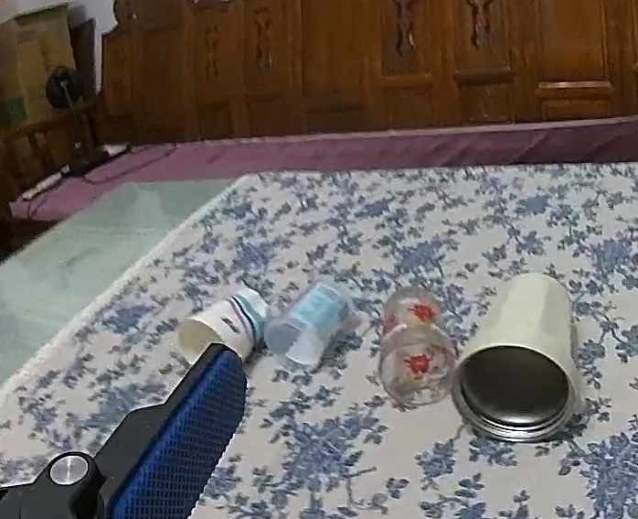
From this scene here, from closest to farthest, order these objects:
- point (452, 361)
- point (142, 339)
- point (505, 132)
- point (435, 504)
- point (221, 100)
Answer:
point (435, 504), point (452, 361), point (142, 339), point (505, 132), point (221, 100)

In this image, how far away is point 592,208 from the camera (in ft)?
2.231

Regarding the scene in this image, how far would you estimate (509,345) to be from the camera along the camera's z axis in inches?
14.10

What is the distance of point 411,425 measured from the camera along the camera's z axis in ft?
1.445

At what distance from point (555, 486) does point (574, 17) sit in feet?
4.346

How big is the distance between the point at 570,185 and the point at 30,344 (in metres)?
0.801

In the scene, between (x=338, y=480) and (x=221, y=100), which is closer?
(x=338, y=480)

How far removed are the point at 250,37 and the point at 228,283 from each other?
4.199 feet

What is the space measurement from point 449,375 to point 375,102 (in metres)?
1.268

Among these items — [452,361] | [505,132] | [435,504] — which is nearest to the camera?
[435,504]

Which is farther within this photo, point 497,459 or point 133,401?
point 133,401

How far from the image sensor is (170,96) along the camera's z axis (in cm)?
198.2

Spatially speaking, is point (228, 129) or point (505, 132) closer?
point (505, 132)

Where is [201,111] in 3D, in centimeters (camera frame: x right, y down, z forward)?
(-43.3, -50.4, 192.8)

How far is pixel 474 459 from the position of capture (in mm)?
391

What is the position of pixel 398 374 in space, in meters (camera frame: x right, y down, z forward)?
(0.067, 0.101, 0.486)

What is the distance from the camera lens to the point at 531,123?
137.3cm

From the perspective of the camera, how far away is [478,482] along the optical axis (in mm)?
370

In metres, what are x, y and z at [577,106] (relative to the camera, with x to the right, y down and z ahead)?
(0.672, -0.402, 1.331)

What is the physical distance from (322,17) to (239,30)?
317 millimetres

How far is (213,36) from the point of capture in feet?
5.995

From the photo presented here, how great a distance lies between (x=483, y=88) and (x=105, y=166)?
50.90 inches

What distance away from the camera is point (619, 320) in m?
0.476
